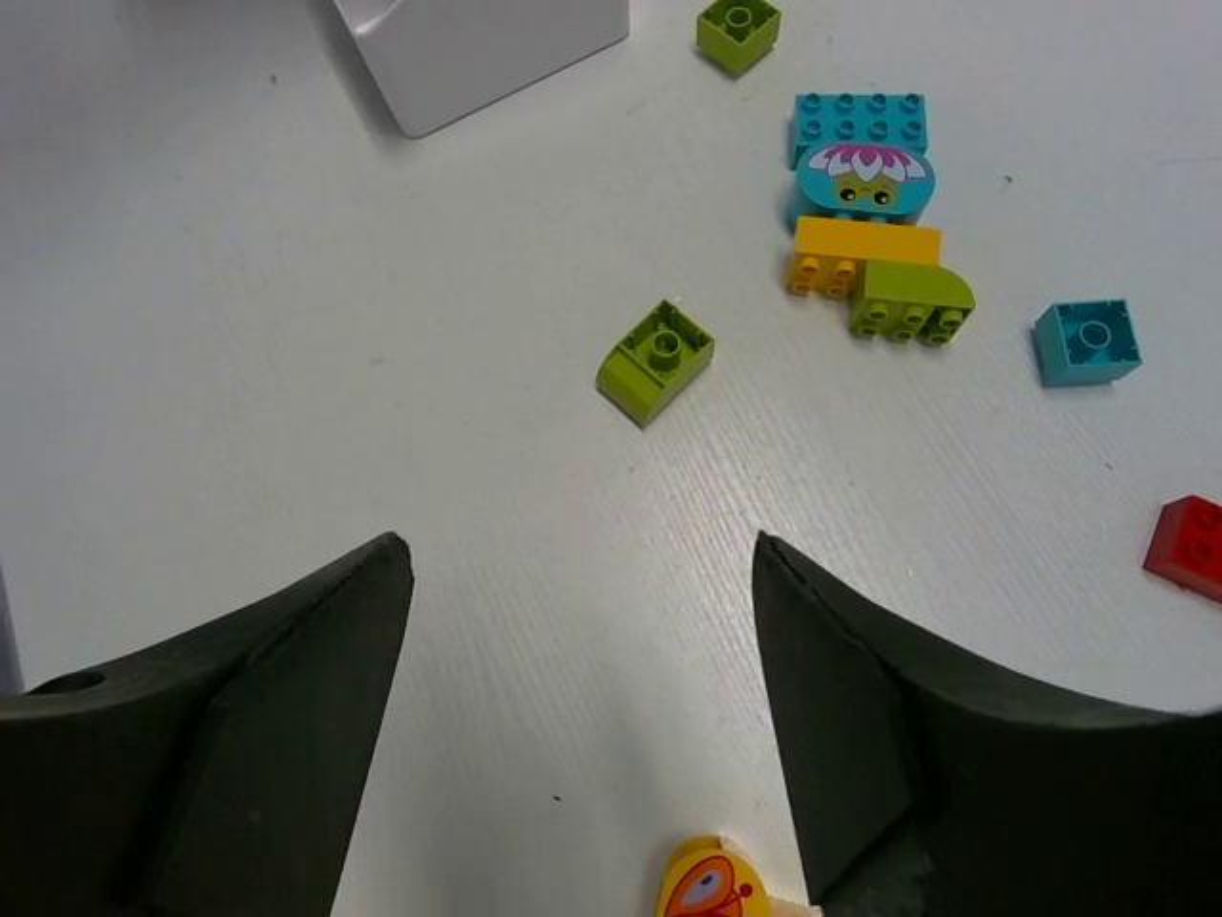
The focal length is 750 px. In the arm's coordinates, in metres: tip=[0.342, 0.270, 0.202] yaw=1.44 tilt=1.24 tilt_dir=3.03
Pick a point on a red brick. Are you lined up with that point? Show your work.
Red brick: pixel (1188, 545)
Where the gripper would land, going straight down: (623, 654)
Gap right in the image ~ 0.230 m
Gap up in the image ~ 0.038 m
Image right, in the arm's axes = (cos(yaw), sin(yaw)) = (cos(1.44), sin(1.44)) = (0.130, 0.991)
Image up, in the arm's axes = (-sin(yaw), cos(yaw)) = (-0.991, 0.130)
Move = gap right * image right + gap up * image up = 0.230 * (0.130, 0.991) + 0.038 * (-0.991, 0.130) = (-0.008, 0.233) m
Target = tip + move = (0.342, 0.270) + (-0.008, 0.233) = (0.334, 0.503) m
Length of the move = sqrt((-0.008)**2 + 0.233**2) = 0.233 m
Lined up (within 0.02 m)? 0.233 >= 0.02, so no
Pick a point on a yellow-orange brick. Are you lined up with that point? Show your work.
Yellow-orange brick: pixel (711, 883)
Where the gripper would land, going straight down: (623, 654)
Gap right in the image ~ 0.033 m
Gap up in the image ~ -0.084 m
Image right, in the arm's axes = (cos(yaw), sin(yaw)) = (cos(1.44), sin(1.44)) = (0.130, 0.991)
Image up, in the arm's axes = (-sin(yaw), cos(yaw)) = (-0.991, 0.130)
Move = gap right * image right + gap up * image up = 0.033 * (0.130, 0.991) + (-0.084) * (-0.991, 0.130) = (0.088, 0.022) m
Target = tip + move = (0.342, 0.270) + (0.088, 0.022) = (0.430, 0.292) m
Length of the move = sqrt(0.088**2 + 0.022**2) = 0.091 m
Lined up (within 0.02 m)? 0.091 >= 0.02, so no
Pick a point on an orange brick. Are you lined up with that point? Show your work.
Orange brick: pixel (863, 255)
Where the gripper would land, going straight down: (623, 654)
Gap right in the image ~ 0.111 m
Gap up in the image ~ 0.169 m
Image right, in the arm's axes = (cos(yaw), sin(yaw)) = (cos(1.44), sin(1.44)) = (0.130, 0.991)
Image up, in the arm's axes = (-sin(yaw), cos(yaw)) = (-0.991, 0.130)
Move = gap right * image right + gap up * image up = 0.111 * (0.130, 0.991) + 0.169 * (-0.991, 0.130) = (-0.153, 0.132) m
Target = tip + move = (0.342, 0.270) + (-0.153, 0.132) = (0.189, 0.402) m
Length of the move = sqrt((-0.153)**2 + 0.132**2) = 0.202 m
Lined up (within 0.02 m)? 0.202 >= 0.02, so no
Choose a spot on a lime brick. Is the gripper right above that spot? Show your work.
Lime brick: pixel (655, 360)
Where the gripper would land, going straight down: (623, 654)
Gap right in the image ~ 0.017 m
Gap up in the image ~ 0.126 m
Image right, in the arm's axes = (cos(yaw), sin(yaw)) = (cos(1.44), sin(1.44)) = (0.130, 0.991)
Image up, in the arm's axes = (-sin(yaw), cos(yaw)) = (-0.991, 0.130)
Move = gap right * image right + gap up * image up = 0.017 * (0.130, 0.991) + 0.126 * (-0.991, 0.130) = (-0.123, 0.033) m
Target = tip + move = (0.342, 0.270) + (-0.123, 0.033) = (0.219, 0.303) m
Length of the move = sqrt((-0.123)**2 + 0.033**2) = 0.127 m
Lined up (within 0.02 m)? 0.127 >= 0.02, so no
